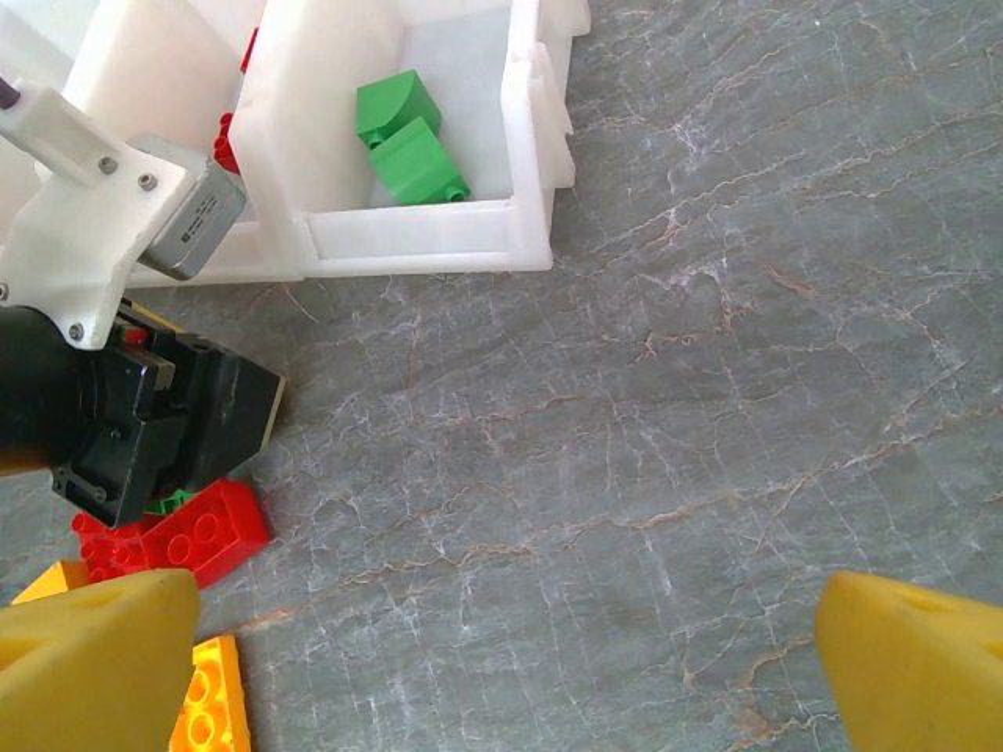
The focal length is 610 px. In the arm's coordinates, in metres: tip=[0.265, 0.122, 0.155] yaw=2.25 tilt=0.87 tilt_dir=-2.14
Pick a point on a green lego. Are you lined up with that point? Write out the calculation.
Green lego: at (395, 101)
Going straight down, the gripper lands at: (650, 599)
Offset right in the image ≈ -0.093 m
Offset up in the image ≈ 0.220 m
Image right, in the arm's axes = (cos(yaw), sin(yaw)) = (cos(2.25), sin(2.25)) = (-0.628, 0.778)
Image up, in the arm's axes = (-sin(yaw), cos(yaw)) = (-0.778, -0.628)
Move = offset right × image right + offset up × image up = -0.093 × (-0.628, 0.778) + 0.220 × (-0.778, -0.628) = (-0.113, -0.211) m
Goal = tip + move = (0.265, 0.122) + (-0.113, -0.211) = (0.152, -0.089) m
Length of the move = √((-0.113)² + (-0.211)²) = 0.239 m
Lined up (within 0.02 m)? 0.239 ≥ 0.02, so no
